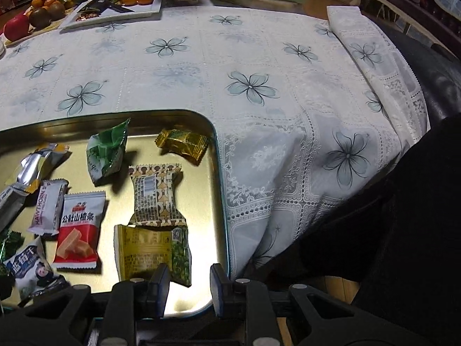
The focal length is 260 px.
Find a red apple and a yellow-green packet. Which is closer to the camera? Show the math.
Red apple: pixel (15, 28), depth ≈ 43.3 cm
Yellow-green packet: pixel (149, 253), depth ≈ 20.2 cm
Depths: 20.2 < 43.3
Answer: yellow-green packet
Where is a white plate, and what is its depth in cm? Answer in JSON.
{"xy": [114, 15], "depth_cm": 44.9}
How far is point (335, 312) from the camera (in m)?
0.071
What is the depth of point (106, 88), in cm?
34.2
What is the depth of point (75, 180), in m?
0.263
